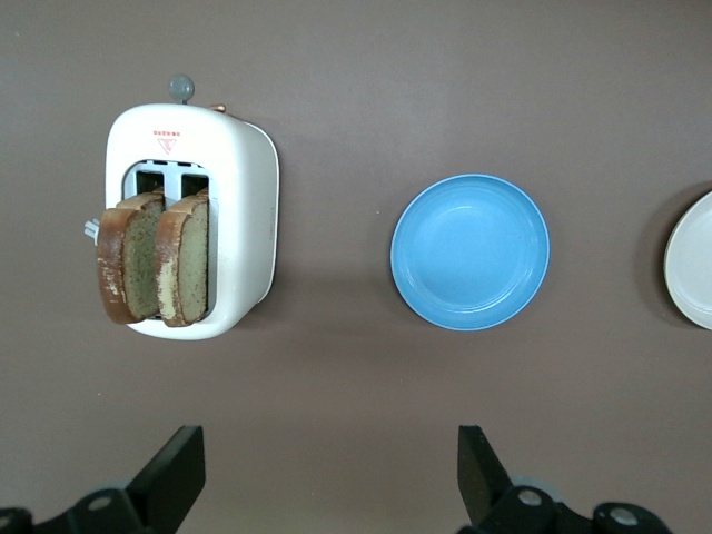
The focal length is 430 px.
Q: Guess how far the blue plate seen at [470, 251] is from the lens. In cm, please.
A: It's roughly 55.7 cm from the lens.
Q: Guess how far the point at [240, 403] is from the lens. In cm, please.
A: It's roughly 60.8 cm from the lens.
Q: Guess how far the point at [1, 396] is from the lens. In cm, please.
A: It's roughly 61.2 cm from the lens.
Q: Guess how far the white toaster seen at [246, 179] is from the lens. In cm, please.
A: It's roughly 40.8 cm from the lens.
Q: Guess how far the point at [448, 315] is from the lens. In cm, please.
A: It's roughly 56.6 cm from the lens.
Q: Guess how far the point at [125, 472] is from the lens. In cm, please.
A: It's roughly 63.4 cm from the lens.
